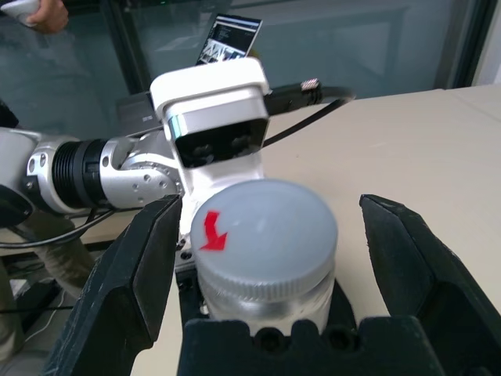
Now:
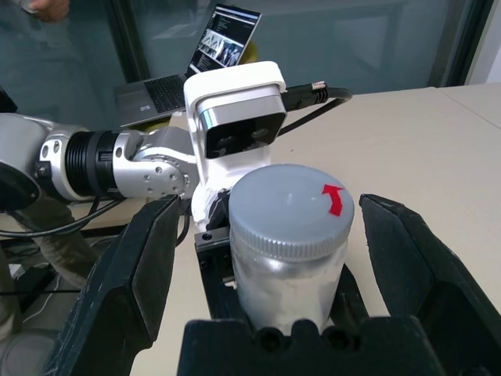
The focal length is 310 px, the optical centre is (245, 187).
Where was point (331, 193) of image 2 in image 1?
moved
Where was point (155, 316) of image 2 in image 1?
on the gripper
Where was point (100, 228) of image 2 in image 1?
[106, 242]
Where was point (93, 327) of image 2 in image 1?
on the gripper
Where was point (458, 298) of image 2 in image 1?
on the gripper
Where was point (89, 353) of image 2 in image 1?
on the gripper
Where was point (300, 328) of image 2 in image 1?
on the gripper
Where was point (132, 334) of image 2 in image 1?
on the gripper
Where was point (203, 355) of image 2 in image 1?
on the gripper
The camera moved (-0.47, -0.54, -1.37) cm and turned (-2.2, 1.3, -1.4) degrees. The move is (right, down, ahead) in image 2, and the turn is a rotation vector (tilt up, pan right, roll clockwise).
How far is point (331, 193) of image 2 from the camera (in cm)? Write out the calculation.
In image 1: it moved, so can't triangulate
Depth ≈ 11.0 cm
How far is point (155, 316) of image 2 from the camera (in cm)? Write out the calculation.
In image 1: it moves with the camera, so can't triangulate
Depth ≈ 8.9 cm
